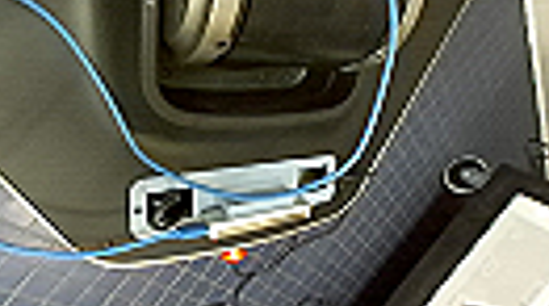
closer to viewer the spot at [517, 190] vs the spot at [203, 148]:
The spot at [203, 148].
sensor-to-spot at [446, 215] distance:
1.350 m.
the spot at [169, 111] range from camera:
0.268 m.
